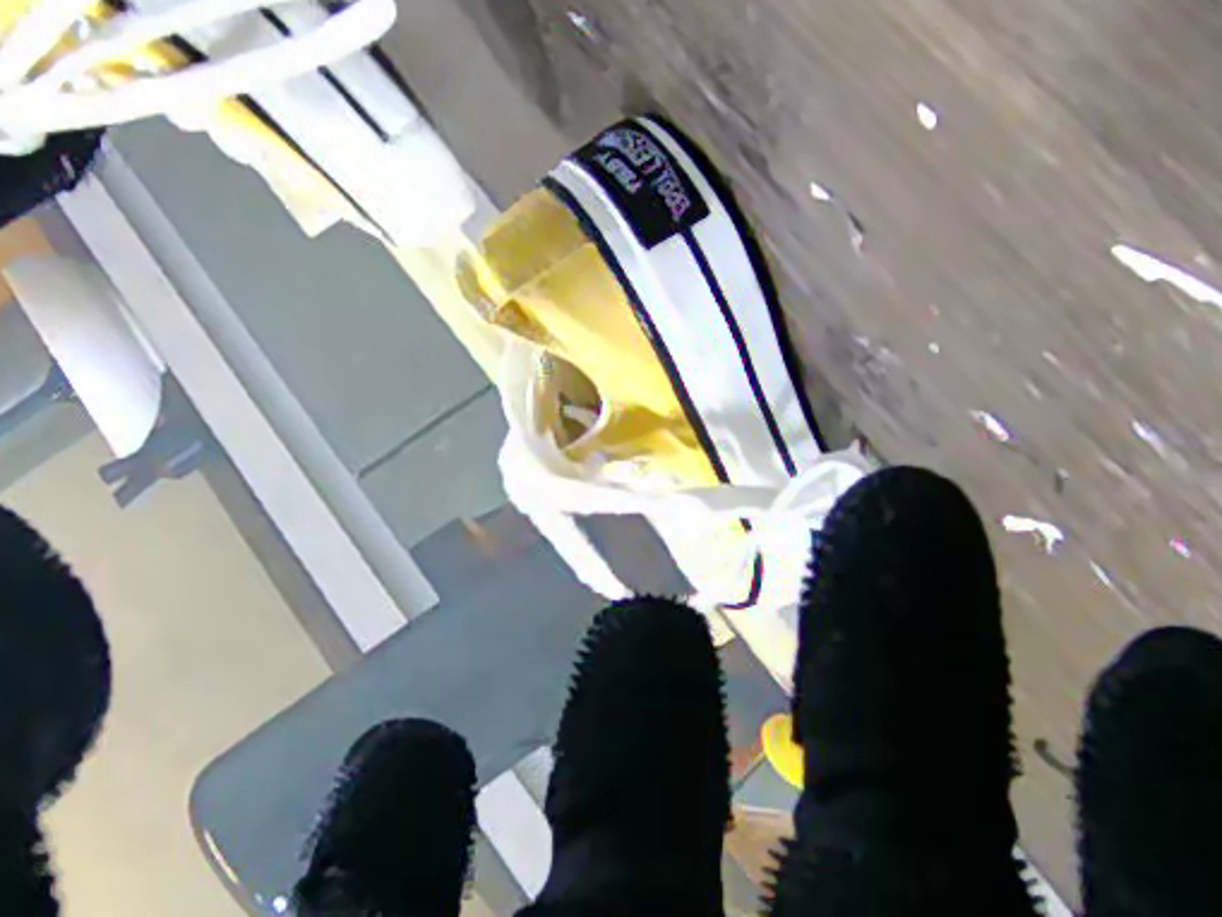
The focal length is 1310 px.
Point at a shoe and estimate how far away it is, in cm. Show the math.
Pixel: (659, 411)
Endpoints: (505, 484), (786, 333)
Size in pixels = sqrt((786 - 505)^2 + (484 - 333)^2) = 319 px
Real size: about 9.0 cm
Depth = focal length * real size / size in pixels = 1310 * 9.0 / 319 = 37.0 cm
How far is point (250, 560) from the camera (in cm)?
63.1
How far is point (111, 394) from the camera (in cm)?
67.4
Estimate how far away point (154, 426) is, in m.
0.664
